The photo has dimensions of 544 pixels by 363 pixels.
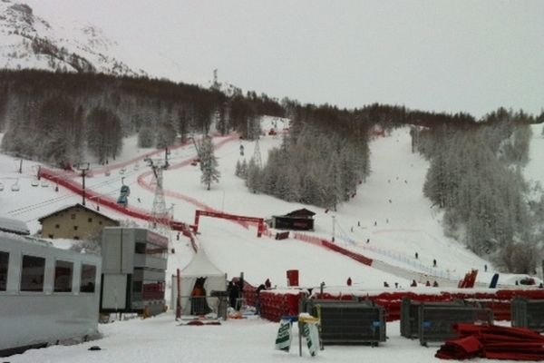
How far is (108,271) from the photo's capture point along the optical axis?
26062 mm

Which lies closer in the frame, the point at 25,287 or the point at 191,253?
the point at 25,287

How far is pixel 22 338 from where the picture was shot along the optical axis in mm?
13023

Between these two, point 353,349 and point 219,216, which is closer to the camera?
point 353,349

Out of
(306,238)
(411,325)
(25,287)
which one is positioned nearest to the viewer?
(25,287)

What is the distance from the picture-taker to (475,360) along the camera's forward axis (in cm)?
1196

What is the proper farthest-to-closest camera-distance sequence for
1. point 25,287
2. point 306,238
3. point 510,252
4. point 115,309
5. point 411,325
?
1. point 510,252
2. point 306,238
3. point 115,309
4. point 411,325
5. point 25,287

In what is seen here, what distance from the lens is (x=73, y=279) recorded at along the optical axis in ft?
52.1

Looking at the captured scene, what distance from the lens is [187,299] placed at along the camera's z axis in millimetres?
28281

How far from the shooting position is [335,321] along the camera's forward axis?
14.7 m

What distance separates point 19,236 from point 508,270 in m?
70.8

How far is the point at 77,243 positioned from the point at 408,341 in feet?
134

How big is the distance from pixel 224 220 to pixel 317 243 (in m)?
17.2

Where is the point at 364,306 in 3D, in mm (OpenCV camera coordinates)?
(2253, 3022, 14891)

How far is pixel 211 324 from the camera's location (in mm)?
22406

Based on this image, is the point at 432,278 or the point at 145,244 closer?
the point at 145,244

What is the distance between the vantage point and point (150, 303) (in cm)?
2759

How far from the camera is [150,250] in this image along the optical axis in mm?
27578

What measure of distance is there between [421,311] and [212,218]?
61.3 meters

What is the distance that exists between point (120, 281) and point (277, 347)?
46.4 feet

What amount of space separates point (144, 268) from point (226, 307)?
165 inches

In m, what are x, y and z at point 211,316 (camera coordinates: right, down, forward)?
(-2.65, 5.93, 27.05)

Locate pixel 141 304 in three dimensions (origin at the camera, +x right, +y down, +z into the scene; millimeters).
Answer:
(-5609, 5297, 26484)
